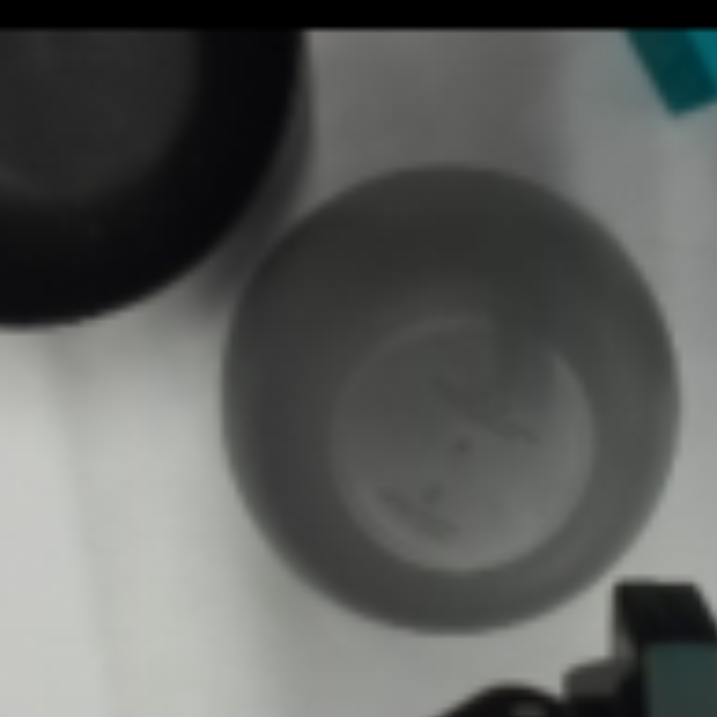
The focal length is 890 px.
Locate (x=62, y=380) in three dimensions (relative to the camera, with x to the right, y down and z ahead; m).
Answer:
(-0.108, 0.010, 0.352)

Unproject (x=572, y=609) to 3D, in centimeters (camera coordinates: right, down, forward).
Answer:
(8.8, 10.3, 35.1)

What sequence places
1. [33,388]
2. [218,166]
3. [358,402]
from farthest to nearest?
[33,388] > [218,166] > [358,402]

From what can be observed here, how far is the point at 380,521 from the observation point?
0.288m

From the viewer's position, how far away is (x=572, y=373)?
292 mm

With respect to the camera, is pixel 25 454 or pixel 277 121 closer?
pixel 277 121

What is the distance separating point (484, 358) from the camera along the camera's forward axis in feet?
0.944

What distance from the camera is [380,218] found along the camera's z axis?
0.321 m

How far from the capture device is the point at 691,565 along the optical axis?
1.146 feet

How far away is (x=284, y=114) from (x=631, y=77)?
13.1 centimetres

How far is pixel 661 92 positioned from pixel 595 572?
174 mm

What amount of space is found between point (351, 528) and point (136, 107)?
16.5cm

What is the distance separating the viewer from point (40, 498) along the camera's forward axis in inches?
14.04

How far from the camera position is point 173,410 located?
351 millimetres

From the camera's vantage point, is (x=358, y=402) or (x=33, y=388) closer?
(x=358, y=402)

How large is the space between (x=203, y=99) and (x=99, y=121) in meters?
0.036

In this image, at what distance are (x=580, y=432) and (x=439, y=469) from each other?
0.159 ft

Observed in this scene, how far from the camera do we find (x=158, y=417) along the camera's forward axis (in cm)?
35.1

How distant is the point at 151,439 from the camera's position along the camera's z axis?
1.156ft

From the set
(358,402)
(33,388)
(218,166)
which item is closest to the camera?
(358,402)

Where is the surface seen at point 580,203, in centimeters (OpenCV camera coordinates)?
(8.3, -5.7, 33.8)

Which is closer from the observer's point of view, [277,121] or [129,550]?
[277,121]

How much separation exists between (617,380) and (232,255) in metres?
0.146
